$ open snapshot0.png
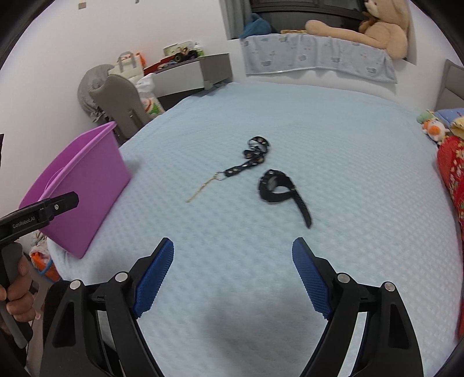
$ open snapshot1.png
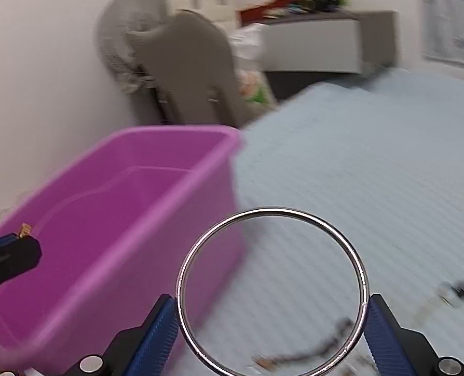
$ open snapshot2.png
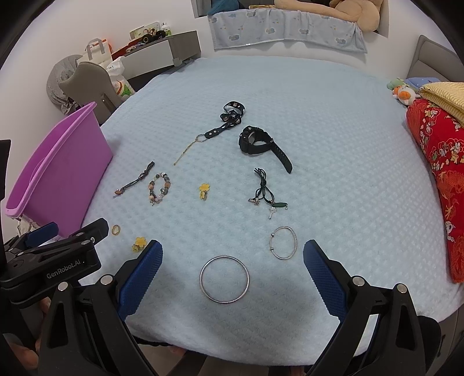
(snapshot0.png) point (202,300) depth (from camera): 23.0 cm.
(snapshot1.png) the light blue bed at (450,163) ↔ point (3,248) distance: 68.0 cm.
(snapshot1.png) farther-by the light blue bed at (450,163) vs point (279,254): 8.3 cm.
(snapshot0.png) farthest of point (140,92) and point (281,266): Point (140,92).
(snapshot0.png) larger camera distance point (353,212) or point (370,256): Point (353,212).
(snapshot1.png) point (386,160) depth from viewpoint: 58.2 cm.
